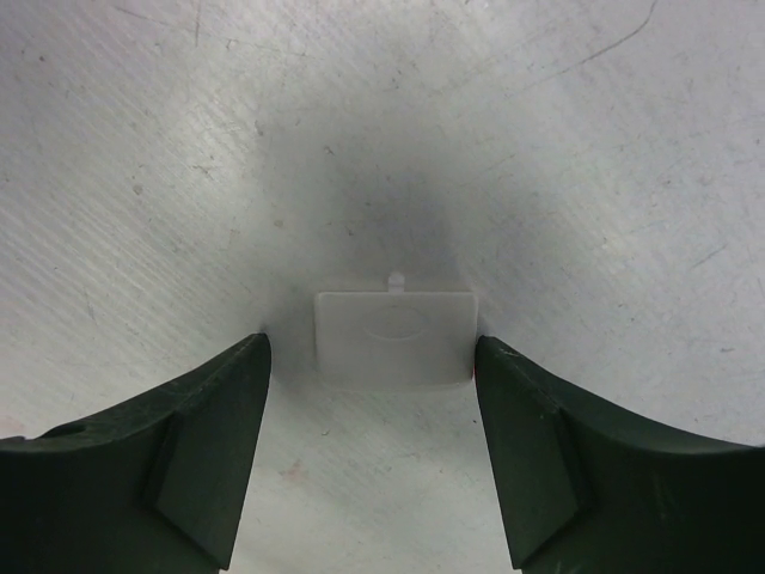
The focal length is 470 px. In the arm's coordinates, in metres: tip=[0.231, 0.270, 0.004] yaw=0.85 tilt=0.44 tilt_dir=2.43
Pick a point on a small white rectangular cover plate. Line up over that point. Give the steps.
Small white rectangular cover plate: at (380, 341)
Where the gripper would land: (370, 341)
Gap right in the image ~ 0.004 m
Gap up in the image ~ 0.000 m
Image right, in the arm's axes = (cos(yaw), sin(yaw)) = (cos(0.85), sin(0.85)) = (0.660, 0.751)
Image up, in the arm's axes = (-sin(yaw), cos(yaw)) = (-0.751, 0.660)
Move = gap right * image right + gap up * image up = 0.004 * (0.660, 0.751) + 0.000 * (-0.751, 0.660) = (0.003, 0.003) m
Goal = tip + move = (0.231, 0.270) + (0.003, 0.003) = (0.234, 0.273) m
Length of the move = sqrt(0.003**2 + 0.003**2) = 0.004 m
Already lined up (within 0.02 m)? 0.004 < 0.02, so yes
